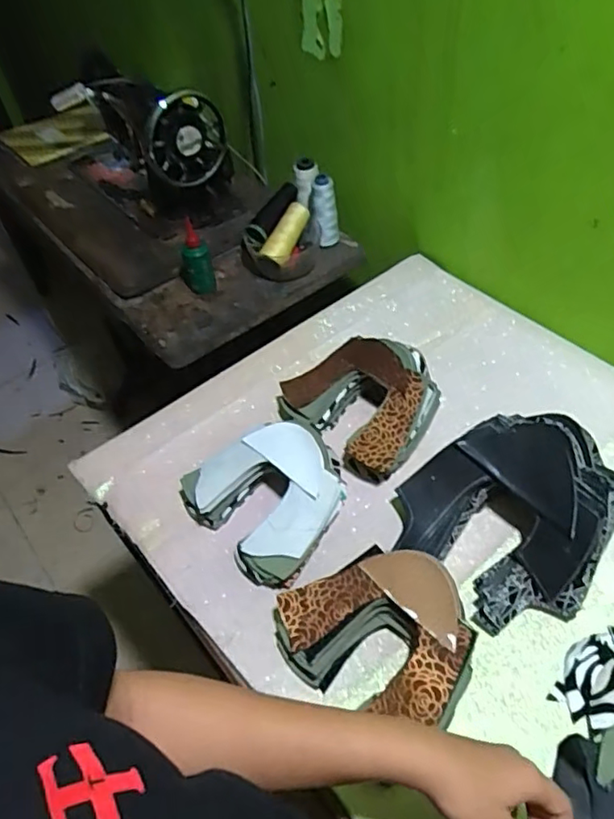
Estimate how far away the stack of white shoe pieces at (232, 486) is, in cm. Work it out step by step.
Edges: (201, 464), (300, 571)
Real size ≈ 16.2 cm
Apparent size = √((300 - 201)² + (571 - 464)²) = 146 px
Focal length ≈ 590 px
Distance = focal length × real size / apparent size = 590 × 16.2 / 146 = 65.5 cm
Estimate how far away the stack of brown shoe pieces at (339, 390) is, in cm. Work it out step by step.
Edges: (284, 380), (400, 468)
Real size ≈ 17.8 cm
Apparent size = √((400 - 284)² + (468 - 380)²) = 146 px
Distance = focal length × real size / apparent size = 590 × 17.8 / 146 = 71.9 cm
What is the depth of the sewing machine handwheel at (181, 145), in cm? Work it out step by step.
Edges: (186, 89), (186, 189)
Real size ≈ 15.7 cm
Apparent size = 189 - 89 = 100 px
Distance = focal length × real size / apparent size = 590 × 15.7 / 100 = 92.6 cm
